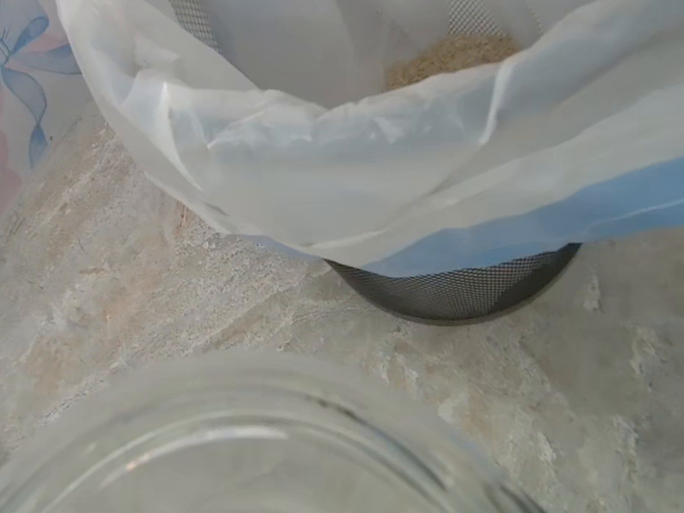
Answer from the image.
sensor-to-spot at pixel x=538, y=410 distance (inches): 14
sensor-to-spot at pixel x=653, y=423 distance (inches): 13
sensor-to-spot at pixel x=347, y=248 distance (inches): 7
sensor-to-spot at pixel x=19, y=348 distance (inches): 18
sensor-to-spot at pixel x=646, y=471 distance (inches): 13
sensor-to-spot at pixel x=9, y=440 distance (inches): 17
